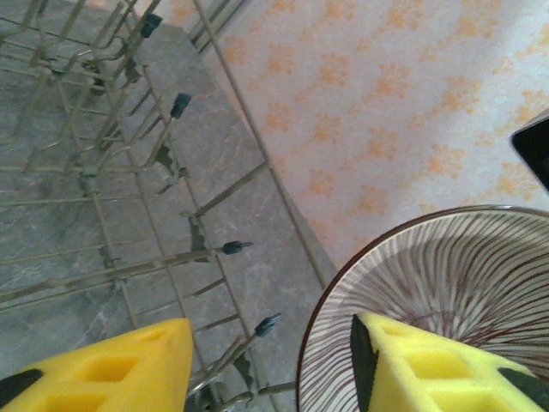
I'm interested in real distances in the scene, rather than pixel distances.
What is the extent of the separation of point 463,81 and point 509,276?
1.416 feet

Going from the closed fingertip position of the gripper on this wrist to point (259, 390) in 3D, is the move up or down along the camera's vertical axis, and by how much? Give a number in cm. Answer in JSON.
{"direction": "down", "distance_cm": 9.9}

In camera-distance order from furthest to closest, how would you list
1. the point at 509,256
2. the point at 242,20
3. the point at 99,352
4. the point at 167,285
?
the point at 242,20
the point at 167,285
the point at 509,256
the point at 99,352

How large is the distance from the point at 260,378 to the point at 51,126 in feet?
0.93

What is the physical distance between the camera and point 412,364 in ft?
0.23

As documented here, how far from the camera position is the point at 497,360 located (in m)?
0.07

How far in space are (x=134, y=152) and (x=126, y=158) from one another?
0.01 meters

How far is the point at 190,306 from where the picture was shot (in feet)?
1.07

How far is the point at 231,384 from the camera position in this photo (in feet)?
1.04

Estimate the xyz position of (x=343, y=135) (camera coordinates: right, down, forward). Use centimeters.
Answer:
(12.1, -11.8, 55.8)

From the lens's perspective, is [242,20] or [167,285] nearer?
[167,285]

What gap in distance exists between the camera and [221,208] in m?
0.43

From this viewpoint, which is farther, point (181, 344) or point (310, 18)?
point (310, 18)

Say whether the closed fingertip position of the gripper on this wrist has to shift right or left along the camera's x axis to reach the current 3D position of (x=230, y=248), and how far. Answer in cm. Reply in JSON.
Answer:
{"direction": "left", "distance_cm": 3.0}

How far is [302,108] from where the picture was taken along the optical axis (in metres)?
0.58

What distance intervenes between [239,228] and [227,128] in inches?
7.03

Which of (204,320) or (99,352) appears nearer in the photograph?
(99,352)

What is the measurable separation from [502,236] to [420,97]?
44.4cm

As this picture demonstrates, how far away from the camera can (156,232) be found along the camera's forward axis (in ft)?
0.95

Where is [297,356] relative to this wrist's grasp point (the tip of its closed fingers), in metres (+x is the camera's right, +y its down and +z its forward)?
(0.031, 0.144, 0.307)

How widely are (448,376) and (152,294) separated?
276mm

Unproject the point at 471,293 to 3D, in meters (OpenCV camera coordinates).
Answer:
(0.080, 0.034, 0.134)

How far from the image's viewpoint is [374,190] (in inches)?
22.05

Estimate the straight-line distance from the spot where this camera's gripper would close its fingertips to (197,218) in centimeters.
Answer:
19.4

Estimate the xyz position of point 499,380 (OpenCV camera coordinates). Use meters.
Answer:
(0.040, 0.030, 0.058)

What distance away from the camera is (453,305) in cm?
14.0

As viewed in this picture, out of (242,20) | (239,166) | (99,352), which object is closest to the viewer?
(99,352)
